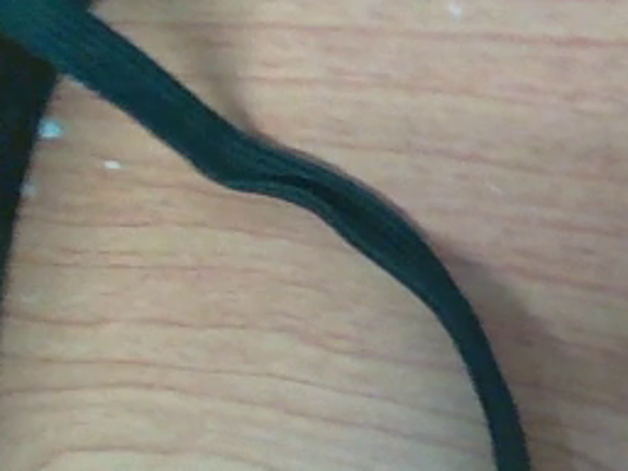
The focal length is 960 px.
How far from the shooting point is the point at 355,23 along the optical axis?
157 millimetres

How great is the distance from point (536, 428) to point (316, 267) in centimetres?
4.4

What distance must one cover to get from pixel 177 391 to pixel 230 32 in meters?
0.061

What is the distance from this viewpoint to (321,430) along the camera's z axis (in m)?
0.147

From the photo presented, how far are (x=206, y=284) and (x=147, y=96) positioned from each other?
0.103 ft

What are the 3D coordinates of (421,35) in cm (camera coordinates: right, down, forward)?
(1.7, -3.1, 15.0)

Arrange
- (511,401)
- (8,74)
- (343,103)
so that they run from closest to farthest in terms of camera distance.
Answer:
(511,401) < (343,103) < (8,74)

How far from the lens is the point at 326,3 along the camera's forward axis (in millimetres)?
161

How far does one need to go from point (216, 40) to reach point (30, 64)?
0.034 meters

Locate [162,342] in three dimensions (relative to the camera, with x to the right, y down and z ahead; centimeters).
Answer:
(-2.5, 1.8, 16.7)

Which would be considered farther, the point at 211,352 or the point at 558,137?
the point at 211,352

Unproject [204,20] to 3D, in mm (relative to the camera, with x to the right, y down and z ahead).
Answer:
(-18, -37, 174)

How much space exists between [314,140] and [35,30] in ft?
0.146

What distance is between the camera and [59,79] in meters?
0.191

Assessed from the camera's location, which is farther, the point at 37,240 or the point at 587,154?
the point at 37,240

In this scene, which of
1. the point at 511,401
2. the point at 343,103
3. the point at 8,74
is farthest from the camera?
the point at 8,74

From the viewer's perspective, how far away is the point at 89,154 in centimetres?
18.3

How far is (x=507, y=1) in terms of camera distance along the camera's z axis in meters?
0.143

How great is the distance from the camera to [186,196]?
16.9 centimetres

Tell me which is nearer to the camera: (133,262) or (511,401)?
(511,401)

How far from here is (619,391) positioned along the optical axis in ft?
0.402

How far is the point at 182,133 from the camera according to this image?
163 millimetres

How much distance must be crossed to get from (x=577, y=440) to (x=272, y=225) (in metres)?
0.061
